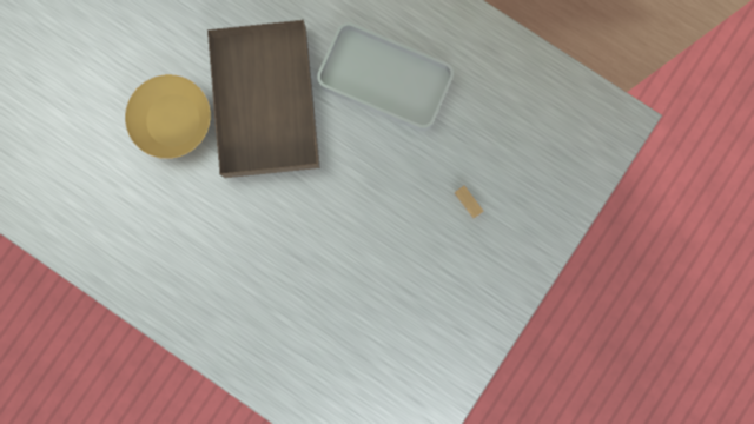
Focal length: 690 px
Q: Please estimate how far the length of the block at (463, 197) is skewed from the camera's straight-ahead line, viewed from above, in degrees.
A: 32
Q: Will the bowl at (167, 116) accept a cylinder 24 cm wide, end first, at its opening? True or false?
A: false
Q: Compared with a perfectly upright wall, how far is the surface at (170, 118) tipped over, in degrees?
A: 90
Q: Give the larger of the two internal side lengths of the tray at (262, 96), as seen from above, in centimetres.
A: 21
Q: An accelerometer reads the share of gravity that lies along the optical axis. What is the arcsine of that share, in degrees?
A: 85
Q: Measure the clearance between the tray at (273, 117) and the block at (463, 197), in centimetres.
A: 20
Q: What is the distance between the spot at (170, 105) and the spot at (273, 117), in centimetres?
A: 15
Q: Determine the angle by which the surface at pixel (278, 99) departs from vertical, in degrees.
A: 90
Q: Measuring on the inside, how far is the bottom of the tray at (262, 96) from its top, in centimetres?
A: 3
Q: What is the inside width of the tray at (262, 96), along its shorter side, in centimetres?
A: 14
